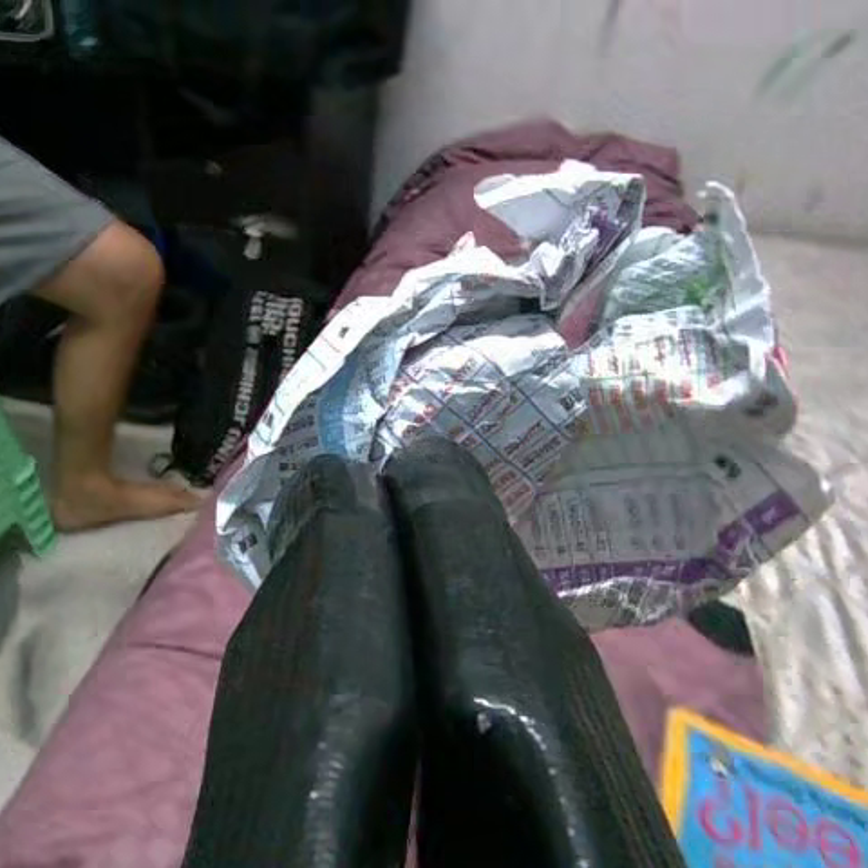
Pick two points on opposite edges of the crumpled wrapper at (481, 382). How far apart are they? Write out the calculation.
Real span ≈ 8.6 cm
Edge pixels: (296, 362), (792, 417)
Apparent span = √((792 - 296)² + (417 - 362)²) = 499 px
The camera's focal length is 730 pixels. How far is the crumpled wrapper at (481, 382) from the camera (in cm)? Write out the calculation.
Distance from the camera = focal length × real span / apparent span = 730 × 8.6 / 499 = 12.6 cm
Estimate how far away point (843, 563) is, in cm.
60.8
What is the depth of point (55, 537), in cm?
113.5
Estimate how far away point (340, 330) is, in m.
0.131
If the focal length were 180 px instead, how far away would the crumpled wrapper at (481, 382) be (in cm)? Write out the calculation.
Distance from the camera = focal length × real span / apparent span = 180 × 8.6 / 499 = 3.1 cm
